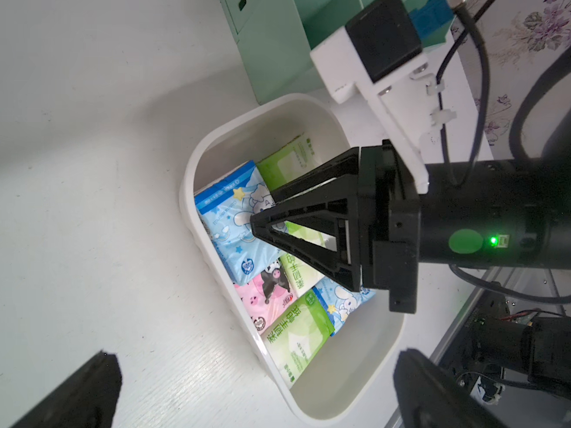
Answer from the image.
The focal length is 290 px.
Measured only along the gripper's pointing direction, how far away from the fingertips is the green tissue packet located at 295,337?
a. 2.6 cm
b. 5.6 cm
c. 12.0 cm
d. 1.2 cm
c
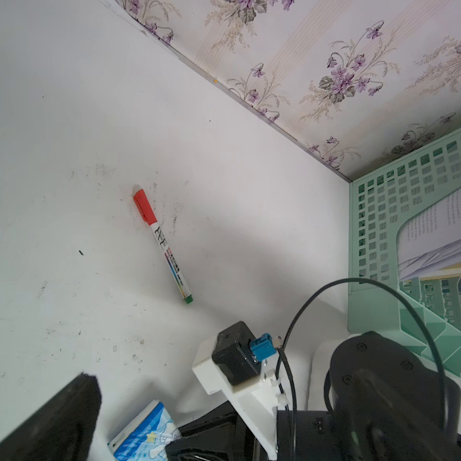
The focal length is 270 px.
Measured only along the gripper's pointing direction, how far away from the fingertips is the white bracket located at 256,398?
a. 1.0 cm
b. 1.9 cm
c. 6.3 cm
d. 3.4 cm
c
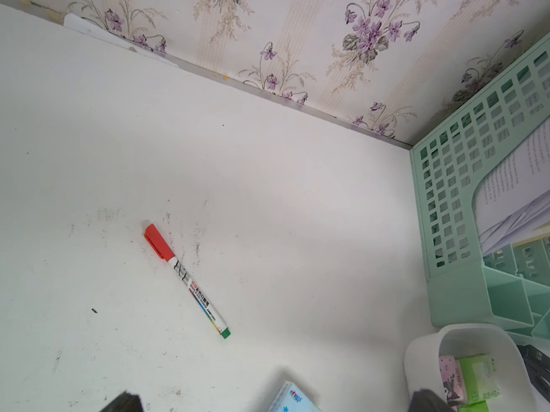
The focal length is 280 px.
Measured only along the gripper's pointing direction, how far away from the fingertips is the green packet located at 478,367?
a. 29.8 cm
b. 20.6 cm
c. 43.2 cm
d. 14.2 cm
b
